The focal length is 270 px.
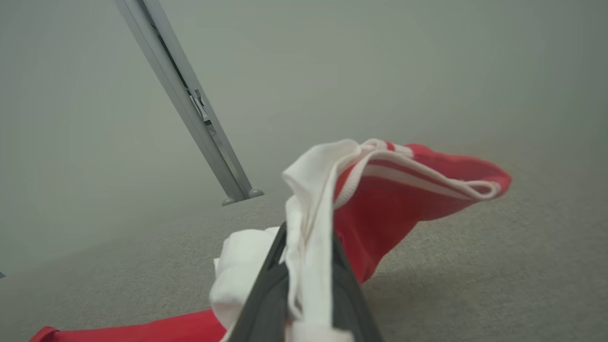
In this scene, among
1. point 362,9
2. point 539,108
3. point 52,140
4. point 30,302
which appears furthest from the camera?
point 52,140

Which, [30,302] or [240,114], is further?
[240,114]

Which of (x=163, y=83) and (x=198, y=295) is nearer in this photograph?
(x=198, y=295)

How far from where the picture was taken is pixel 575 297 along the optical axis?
0.483ft

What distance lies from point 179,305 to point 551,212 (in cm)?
31.8

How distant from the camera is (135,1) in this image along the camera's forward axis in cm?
53.0

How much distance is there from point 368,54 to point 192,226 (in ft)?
1.466

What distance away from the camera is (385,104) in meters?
0.594

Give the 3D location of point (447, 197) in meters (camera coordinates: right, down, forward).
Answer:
(0.068, 0.012, 0.129)

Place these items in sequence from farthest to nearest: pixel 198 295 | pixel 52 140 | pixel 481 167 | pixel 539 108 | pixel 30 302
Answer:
1. pixel 52 140
2. pixel 539 108
3. pixel 30 302
4. pixel 198 295
5. pixel 481 167

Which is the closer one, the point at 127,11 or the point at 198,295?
the point at 198,295

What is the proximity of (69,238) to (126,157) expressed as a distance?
1.291ft

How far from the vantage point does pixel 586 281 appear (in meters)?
0.153

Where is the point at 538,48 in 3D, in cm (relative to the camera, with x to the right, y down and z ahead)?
(44.0, -23.0, 52.8)

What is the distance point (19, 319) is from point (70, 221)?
22.40 inches

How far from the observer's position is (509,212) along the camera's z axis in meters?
0.219

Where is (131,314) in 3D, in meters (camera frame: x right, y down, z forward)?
(-0.162, 0.134, 0.238)

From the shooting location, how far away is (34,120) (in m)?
0.625

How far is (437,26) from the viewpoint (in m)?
0.525

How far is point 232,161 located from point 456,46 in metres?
0.525

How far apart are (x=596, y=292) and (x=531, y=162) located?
6.26 inches

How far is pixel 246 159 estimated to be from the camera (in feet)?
2.215

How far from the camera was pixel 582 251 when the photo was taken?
0.561 feet
